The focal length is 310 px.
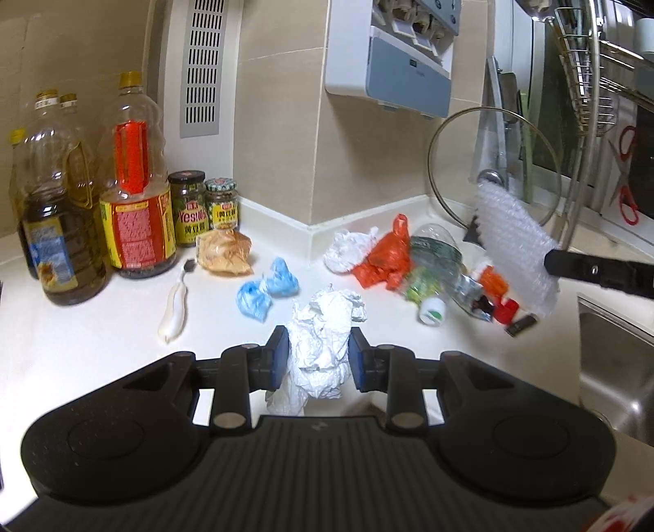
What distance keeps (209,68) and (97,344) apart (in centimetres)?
48.4

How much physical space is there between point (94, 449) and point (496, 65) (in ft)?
3.021

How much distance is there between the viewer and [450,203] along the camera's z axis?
75.7 centimetres

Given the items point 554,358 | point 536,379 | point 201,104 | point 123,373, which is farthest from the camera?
point 201,104

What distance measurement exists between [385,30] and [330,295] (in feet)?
1.296

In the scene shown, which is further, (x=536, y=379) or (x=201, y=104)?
(x=201, y=104)

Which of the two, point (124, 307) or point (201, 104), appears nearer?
point (124, 307)

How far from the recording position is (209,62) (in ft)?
1.471

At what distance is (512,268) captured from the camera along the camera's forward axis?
7.64 inches

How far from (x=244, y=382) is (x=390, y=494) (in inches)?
2.04

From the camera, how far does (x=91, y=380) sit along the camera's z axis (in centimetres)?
22.7

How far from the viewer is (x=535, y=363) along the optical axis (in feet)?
0.992

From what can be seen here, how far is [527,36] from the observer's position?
551 mm

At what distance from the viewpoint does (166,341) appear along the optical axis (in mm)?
300

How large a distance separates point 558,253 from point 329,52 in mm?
368

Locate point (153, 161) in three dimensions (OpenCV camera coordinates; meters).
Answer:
(-0.229, -0.132, 0.361)

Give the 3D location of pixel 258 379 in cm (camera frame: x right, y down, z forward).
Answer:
(-2.1, 4.1, 9.6)

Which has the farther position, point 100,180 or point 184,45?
point 184,45

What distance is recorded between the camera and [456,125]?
0.682m

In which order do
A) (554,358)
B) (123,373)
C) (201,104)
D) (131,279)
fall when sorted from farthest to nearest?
(201,104) → (131,279) → (554,358) → (123,373)

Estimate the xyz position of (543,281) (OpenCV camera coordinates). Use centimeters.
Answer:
(15.3, 1.6, 16.7)

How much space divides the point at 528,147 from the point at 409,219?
0.356m

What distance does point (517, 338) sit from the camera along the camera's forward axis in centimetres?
34.6
